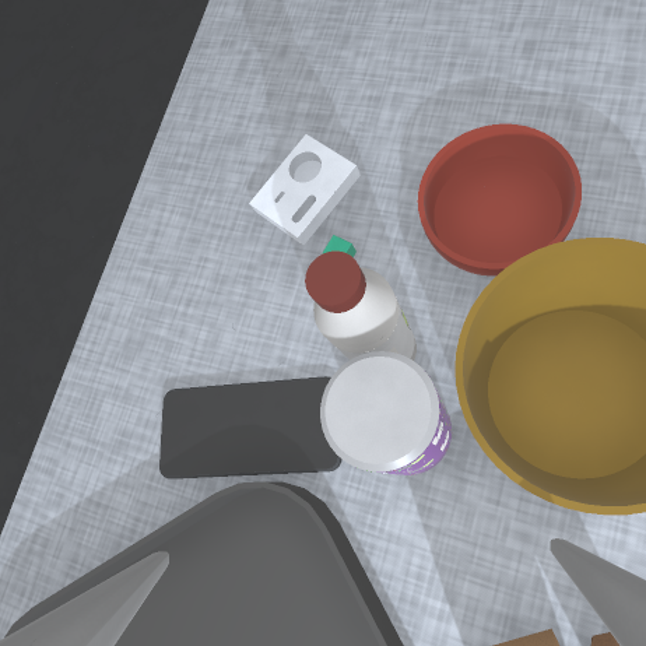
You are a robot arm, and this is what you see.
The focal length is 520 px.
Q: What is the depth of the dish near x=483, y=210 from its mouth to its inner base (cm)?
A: 3 centimetres
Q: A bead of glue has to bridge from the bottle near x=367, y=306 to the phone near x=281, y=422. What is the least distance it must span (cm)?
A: 2 centimetres
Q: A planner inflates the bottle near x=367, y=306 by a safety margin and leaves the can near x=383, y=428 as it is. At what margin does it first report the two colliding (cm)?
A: 1 centimetre
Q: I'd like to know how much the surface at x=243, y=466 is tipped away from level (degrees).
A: 2 deg
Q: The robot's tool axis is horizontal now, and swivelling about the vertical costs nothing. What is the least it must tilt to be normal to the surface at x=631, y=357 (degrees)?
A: 90 deg
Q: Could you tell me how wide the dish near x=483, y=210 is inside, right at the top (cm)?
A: 11 centimetres
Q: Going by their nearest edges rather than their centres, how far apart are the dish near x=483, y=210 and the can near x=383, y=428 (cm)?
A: 9 centimetres
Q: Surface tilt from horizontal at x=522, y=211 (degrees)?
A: 0 deg
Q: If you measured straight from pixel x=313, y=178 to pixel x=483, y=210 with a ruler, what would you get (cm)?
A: 15 centimetres
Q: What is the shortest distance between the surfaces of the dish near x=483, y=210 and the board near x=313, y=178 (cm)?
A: 6 centimetres
